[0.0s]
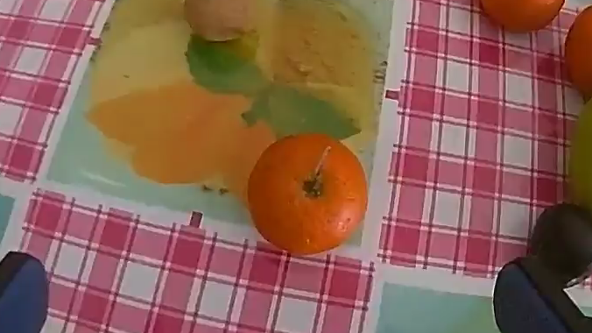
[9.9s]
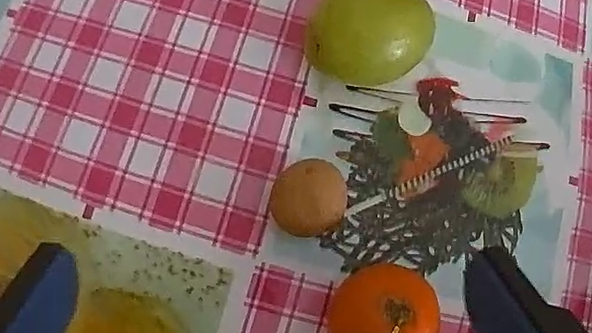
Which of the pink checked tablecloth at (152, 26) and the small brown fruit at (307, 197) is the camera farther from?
pink checked tablecloth
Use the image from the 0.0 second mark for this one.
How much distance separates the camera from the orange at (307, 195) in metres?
0.155
